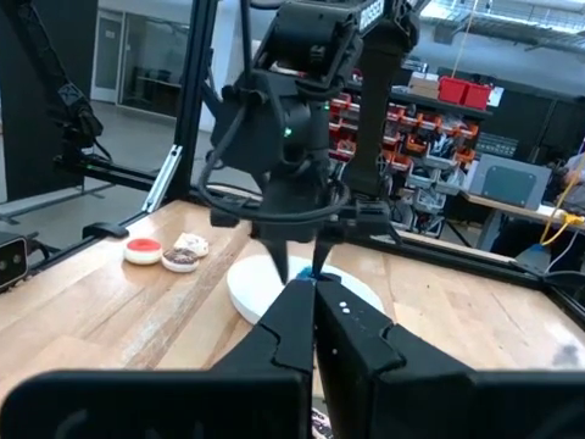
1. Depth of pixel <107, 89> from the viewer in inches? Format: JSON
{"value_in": 179.6}
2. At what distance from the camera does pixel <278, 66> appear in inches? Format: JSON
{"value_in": 13.4}
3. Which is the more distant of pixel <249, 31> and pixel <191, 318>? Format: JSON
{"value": "pixel <191, 318>"}
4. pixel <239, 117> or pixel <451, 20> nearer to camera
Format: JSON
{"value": "pixel <239, 117>"}
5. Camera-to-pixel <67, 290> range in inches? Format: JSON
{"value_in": 16.1}
